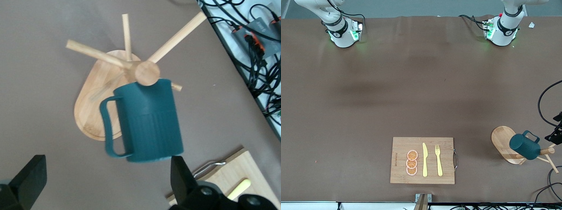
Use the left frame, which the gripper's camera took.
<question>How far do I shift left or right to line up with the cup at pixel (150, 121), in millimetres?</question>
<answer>right by 44</answer>
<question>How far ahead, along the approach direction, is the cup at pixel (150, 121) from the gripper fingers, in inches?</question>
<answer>3.6</answer>
